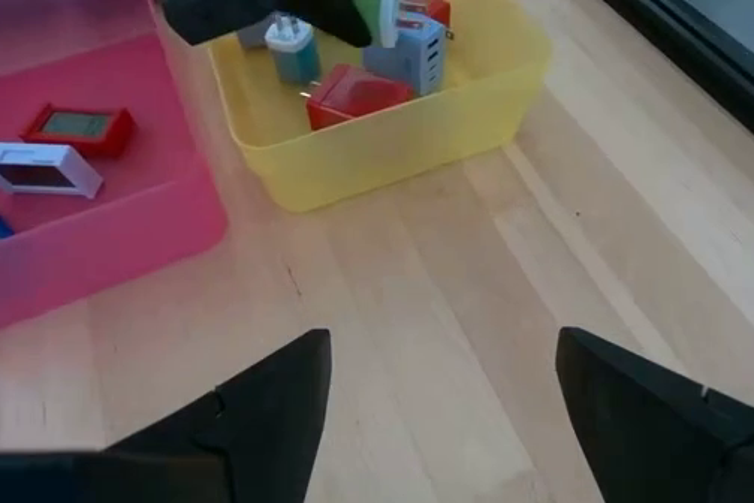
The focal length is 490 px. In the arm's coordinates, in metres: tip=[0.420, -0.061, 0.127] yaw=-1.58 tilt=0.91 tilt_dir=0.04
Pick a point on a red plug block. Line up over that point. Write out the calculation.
Red plug block: pixel (355, 92)
Spot straight below the gripper: (445, 463)
Offset right in the image ~ -0.049 m
Offset up in the image ~ 0.223 m
Image right, in the arm's axes = (cos(yaw), sin(yaw)) = (cos(-1.58), sin(-1.58)) = (-0.009, -1.000)
Image up, in the arm's axes = (-sin(yaw), cos(yaw)) = (1.000, -0.009)
Move = offset right * image right + offset up * image up = -0.049 * (-0.009, -1.000) + 0.223 * (1.000, -0.009) = (0.223, 0.047) m
New position = tip + move = (0.420, -0.061) + (0.223, 0.047) = (0.643, -0.014) m
Distance to move = sqrt(0.223**2 + 0.047**2) = 0.228 m
Lined up before the move (within 0.02 m)? 0.228 >= 0.02, so no
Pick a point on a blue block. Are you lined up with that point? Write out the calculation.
Blue block: pixel (412, 62)
Spot straight below the gripper: (445, 463)
Offset right in the image ~ -0.012 m
Offset up in the image ~ 0.250 m
Image right, in the arm's axes = (cos(yaw), sin(yaw)) = (cos(-1.58), sin(-1.58)) = (-0.009, -1.000)
Image up, in the arm's axes = (-sin(yaw), cos(yaw)) = (1.000, -0.009)
Move = offset right * image right + offset up * image up = -0.012 * (-0.009, -1.000) + 0.250 * (1.000, -0.009) = (0.250, 0.010) m
New position = tip + move = (0.420, -0.061) + (0.250, 0.010) = (0.670, -0.051) m
Distance to move = sqrt(0.250**2 + 0.010**2) = 0.250 m
Lined up (within 0.02 m)? 0.250 >= 0.02, so no
